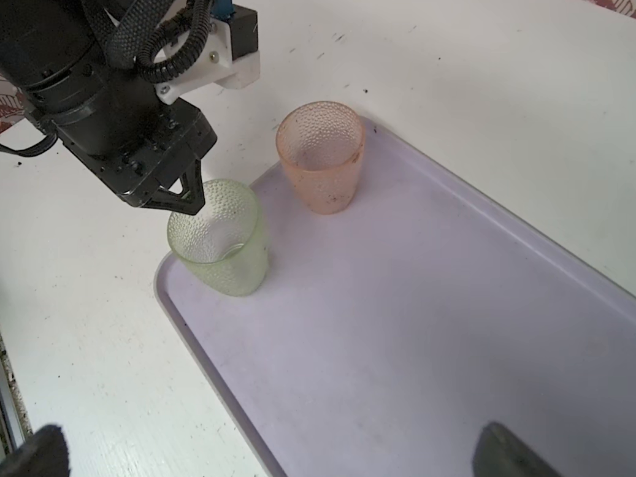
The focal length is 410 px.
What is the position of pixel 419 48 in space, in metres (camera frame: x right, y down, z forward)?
(0.117, -0.212, 0.491)

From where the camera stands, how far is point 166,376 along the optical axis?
34.3 centimetres

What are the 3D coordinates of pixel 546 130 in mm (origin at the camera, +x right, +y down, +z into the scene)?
(216, -99, 418)

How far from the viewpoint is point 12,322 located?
37.9cm

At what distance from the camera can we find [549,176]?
39.4 centimetres

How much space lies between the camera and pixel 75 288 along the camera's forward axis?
0.390m

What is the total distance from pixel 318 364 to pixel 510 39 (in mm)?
401

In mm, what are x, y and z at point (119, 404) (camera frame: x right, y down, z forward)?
(-166, 129, 336)

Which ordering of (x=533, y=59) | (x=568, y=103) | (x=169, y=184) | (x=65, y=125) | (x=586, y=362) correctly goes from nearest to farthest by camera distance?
(x=65, y=125) → (x=169, y=184) → (x=586, y=362) → (x=568, y=103) → (x=533, y=59)

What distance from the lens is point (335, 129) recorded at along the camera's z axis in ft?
1.224

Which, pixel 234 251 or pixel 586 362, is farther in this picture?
pixel 586 362

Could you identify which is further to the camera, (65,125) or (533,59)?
(533,59)

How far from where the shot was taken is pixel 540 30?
1.578 feet

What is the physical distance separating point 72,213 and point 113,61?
31.0 centimetres

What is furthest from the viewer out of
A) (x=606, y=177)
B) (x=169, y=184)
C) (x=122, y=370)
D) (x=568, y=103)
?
(x=568, y=103)

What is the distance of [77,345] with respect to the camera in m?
0.363

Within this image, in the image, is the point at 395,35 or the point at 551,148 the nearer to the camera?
the point at 551,148

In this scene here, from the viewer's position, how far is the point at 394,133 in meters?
0.437

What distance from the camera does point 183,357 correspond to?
0.349 meters

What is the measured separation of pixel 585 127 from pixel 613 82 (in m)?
0.065

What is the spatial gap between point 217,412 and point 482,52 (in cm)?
44.4

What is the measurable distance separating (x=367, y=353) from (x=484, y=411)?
0.086 m

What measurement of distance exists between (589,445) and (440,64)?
14.12 inches
